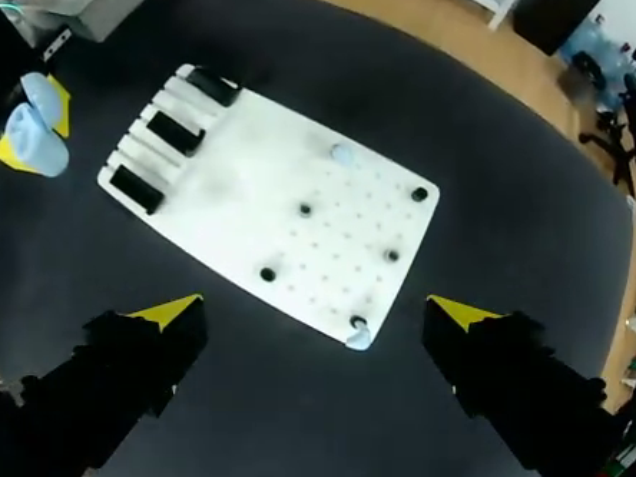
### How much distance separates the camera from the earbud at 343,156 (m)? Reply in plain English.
Measured from the camera, the earbud at 343,156 is 0.252 m away.

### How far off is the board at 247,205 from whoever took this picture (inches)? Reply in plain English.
Seen from the camera, the board at 247,205 lies at a depth of 9.9 in.

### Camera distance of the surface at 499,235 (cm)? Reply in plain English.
The camera is separated from the surface at 499,235 by 26.5 cm.

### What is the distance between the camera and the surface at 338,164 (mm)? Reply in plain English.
The surface at 338,164 sits 261 mm from the camera.

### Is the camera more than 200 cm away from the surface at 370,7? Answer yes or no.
No.

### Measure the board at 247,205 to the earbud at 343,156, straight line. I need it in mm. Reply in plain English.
Measured in 3D, the distance from the board at 247,205 to the earbud at 343,156 is 92 mm.

